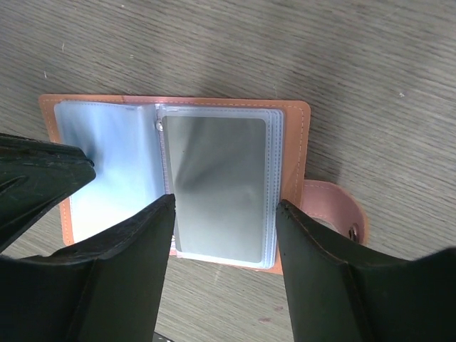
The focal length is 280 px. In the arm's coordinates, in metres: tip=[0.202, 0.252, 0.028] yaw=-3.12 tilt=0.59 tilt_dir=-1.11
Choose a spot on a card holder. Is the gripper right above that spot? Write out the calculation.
Card holder: pixel (212, 156)
Spot straight below the gripper: (226, 199)
Offset right in the image ≈ -0.007 m
Offset up in the image ≈ 0.024 m
Image right, in the arm's axes = (cos(yaw), sin(yaw)) = (cos(-3.12), sin(-3.12)) = (-1.000, -0.022)
Image up, in the arm's axes = (-sin(yaw), cos(yaw)) = (0.022, -1.000)
Move = offset right * image right + offset up * image up = -0.007 * (-1.000, -0.022) + 0.024 * (0.022, -1.000) = (0.008, -0.024) m
New position = tip + move = (0.202, 0.252) + (0.008, -0.024) = (0.210, 0.228) m
Distance to move = sqrt(0.008^2 + (-0.024)^2) = 0.025 m
Lined up (within 0.02 m)? 0.025 >= 0.02, so no
